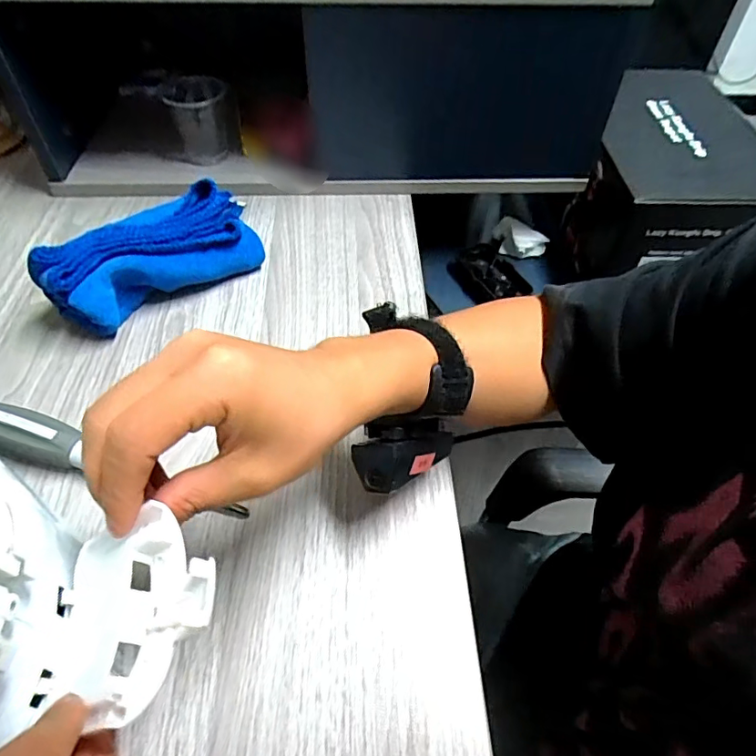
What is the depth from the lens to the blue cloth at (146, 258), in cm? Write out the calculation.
Opposite edges: (39, 289), (243, 207)
Actual size parallel to the image plane ~ 19.4 cm
Size in the image = sqrt((243 - 39)**2 + (289 - 207)**2) = 220 px
Focal length ~ 530 px
Distance = focal length * actual size / size in the image = 530 * 19.4 / 220 = 46.7 cm
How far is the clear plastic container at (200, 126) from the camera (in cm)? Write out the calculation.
Opposite edges: (182, 76), (217, 164)
Actual size parallel to the image plane ~ 10.5 cm
Size in the image = sqrt((217 - 182)**2 + (164 - 76)**2) = 95 px
Distance = focal length * actual size / size in the image = 530 * 10.5 / 95 = 58.6 cm
